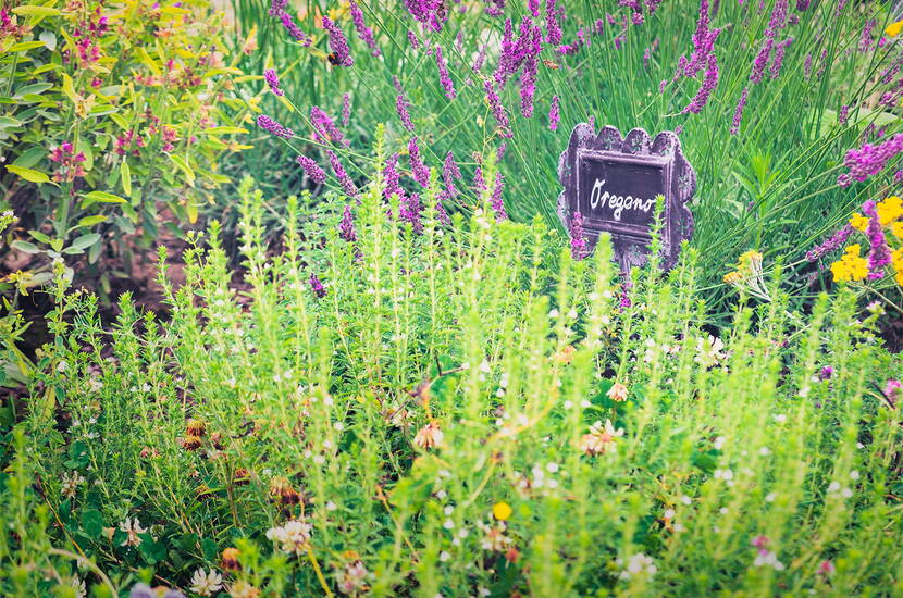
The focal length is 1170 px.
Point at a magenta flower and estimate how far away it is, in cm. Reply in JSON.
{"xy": [704, 87], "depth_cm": 95.1}
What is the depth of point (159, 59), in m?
1.130
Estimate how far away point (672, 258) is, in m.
0.965
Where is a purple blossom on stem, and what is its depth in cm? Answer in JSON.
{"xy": [876, 243], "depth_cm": 85.0}
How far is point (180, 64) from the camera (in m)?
1.133
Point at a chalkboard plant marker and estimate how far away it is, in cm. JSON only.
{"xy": [627, 190], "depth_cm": 99.8}
